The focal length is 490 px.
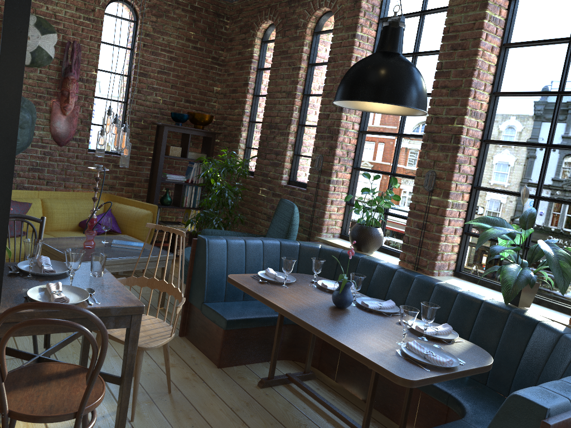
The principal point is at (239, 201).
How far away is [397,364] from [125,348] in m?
1.27

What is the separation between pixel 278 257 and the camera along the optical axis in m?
3.99

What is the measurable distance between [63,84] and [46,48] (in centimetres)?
39

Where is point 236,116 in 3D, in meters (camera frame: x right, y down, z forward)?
(-0.04, -1.02, 5.94)

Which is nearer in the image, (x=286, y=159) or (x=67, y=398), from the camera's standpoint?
(x=67, y=398)

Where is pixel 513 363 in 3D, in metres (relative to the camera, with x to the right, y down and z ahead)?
(1.56, 0.92, 2.79)

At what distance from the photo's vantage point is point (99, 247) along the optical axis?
420 centimetres

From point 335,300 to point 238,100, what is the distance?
3553 mm

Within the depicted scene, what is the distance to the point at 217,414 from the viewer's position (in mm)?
2823

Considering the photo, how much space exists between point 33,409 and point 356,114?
3.62 meters

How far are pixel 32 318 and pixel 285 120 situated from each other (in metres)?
3.60

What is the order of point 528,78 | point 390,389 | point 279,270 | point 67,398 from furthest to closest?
point 279,270, point 528,78, point 390,389, point 67,398

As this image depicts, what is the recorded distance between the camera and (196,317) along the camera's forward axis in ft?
12.2

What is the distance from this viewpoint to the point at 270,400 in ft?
10.1

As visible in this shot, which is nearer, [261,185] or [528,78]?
[528,78]

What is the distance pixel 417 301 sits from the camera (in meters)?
3.39

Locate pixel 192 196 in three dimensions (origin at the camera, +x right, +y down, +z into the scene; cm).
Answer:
(-57, -6, 607)

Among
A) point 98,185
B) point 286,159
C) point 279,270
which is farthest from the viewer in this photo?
point 98,185

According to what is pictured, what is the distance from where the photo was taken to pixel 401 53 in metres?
2.71

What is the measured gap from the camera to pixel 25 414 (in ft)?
5.89

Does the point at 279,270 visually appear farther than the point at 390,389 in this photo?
Yes

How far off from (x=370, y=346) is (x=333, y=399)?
0.99 meters

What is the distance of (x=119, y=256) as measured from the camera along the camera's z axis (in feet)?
13.2
